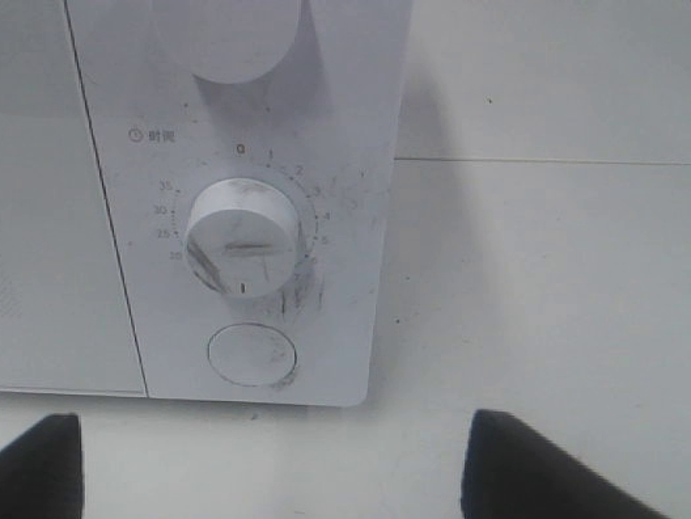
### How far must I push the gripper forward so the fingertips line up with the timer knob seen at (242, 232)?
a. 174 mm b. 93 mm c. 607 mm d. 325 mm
b. 93 mm

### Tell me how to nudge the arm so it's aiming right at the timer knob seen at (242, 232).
8 mm to the left and 17 mm up

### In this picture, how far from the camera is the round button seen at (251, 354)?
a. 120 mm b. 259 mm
b. 259 mm

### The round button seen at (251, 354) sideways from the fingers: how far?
6 mm to the left

